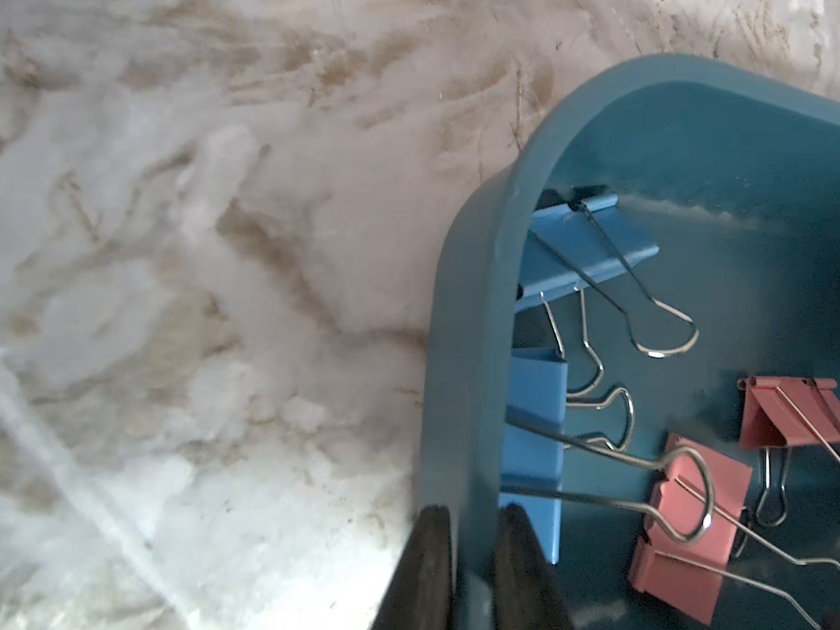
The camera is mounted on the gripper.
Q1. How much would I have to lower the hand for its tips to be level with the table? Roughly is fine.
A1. I'd estimate 0.05 meters.

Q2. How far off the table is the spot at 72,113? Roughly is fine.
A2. Its height is 0.00 meters.

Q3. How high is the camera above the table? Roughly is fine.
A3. It's 0.14 meters up.

